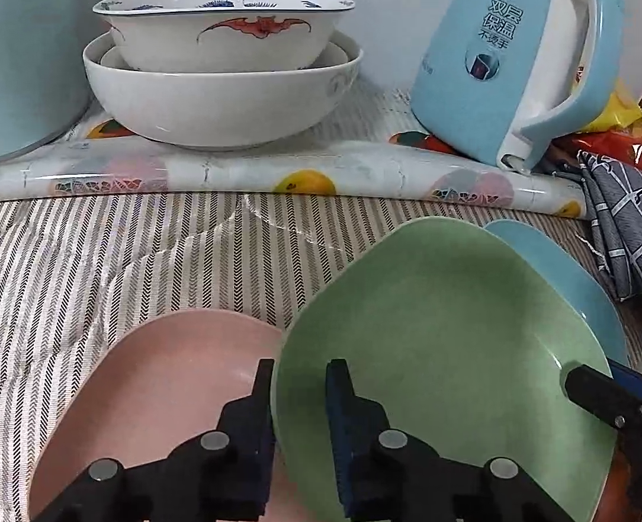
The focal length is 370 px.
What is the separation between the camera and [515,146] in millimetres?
264

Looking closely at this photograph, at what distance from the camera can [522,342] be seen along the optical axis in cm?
15.3

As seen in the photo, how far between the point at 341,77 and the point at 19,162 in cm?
22.5

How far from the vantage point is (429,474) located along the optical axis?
0.065 m

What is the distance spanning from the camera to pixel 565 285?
21.5cm

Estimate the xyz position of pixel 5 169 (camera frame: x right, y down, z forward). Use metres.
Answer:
(-0.213, -0.066, 0.173)

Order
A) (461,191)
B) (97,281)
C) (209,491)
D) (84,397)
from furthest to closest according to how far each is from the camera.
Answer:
1. (461,191)
2. (97,281)
3. (84,397)
4. (209,491)

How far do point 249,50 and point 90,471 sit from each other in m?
0.194

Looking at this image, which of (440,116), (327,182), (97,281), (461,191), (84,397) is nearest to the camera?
(84,397)

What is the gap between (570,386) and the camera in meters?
0.136

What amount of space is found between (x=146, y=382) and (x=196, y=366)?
23 mm

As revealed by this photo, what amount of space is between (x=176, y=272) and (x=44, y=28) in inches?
8.27

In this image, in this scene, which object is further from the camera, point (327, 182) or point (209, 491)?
point (327, 182)

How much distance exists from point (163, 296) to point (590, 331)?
8.39 inches

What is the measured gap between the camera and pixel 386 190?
0.234 meters

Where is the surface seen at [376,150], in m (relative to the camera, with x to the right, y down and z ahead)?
(0.040, -0.078, 0.248)

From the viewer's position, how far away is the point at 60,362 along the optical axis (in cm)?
13.8

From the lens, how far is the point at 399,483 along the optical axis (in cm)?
6.6

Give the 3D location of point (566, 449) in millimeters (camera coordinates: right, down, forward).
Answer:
(115, 84, 123)

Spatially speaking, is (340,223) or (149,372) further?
(340,223)

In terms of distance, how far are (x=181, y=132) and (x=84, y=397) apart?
146 mm

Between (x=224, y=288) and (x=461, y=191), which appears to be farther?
(x=461, y=191)

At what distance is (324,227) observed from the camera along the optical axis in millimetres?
220
